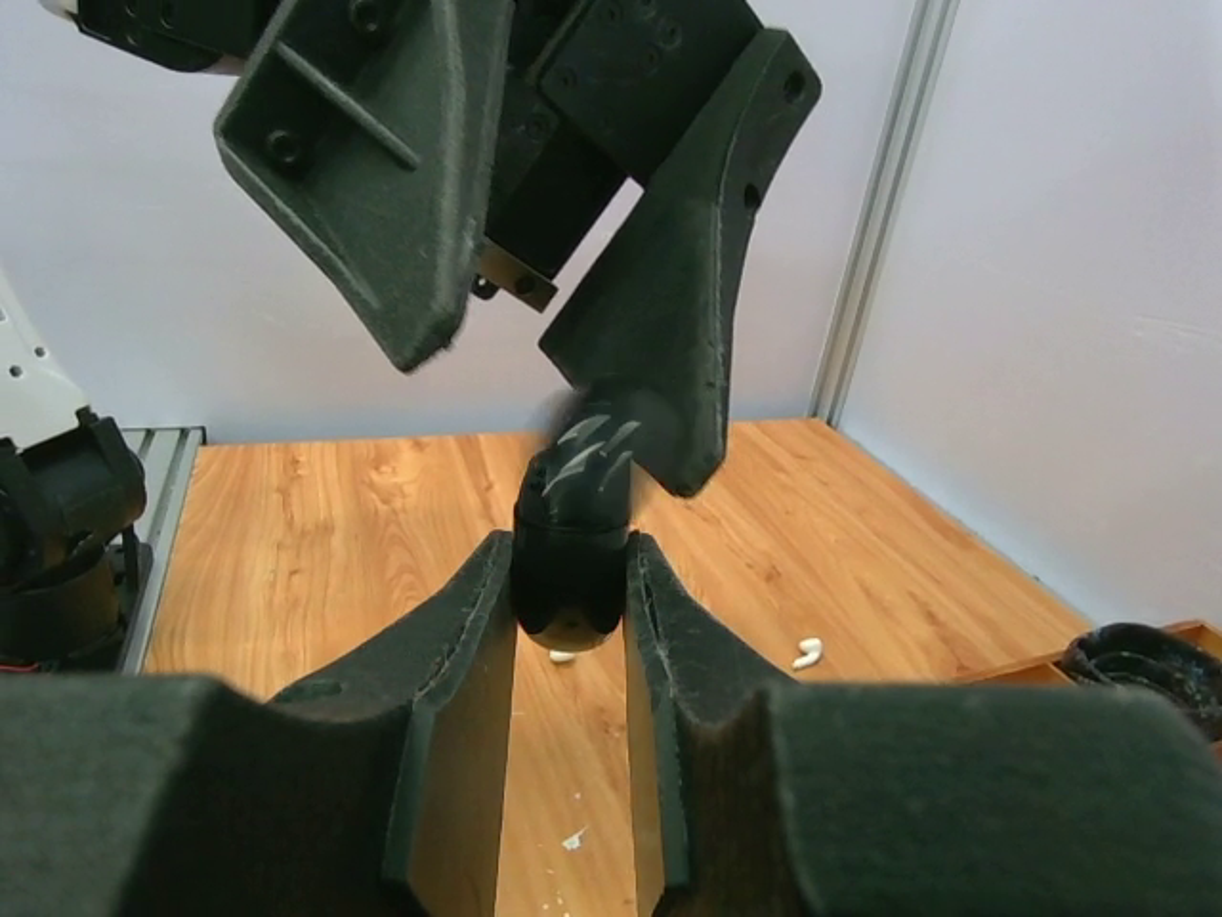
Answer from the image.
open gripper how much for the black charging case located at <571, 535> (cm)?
roughly 2.0 centimetres
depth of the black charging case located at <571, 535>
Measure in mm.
roughly 124 millimetres
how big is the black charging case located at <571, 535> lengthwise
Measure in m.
roughly 0.045 metres
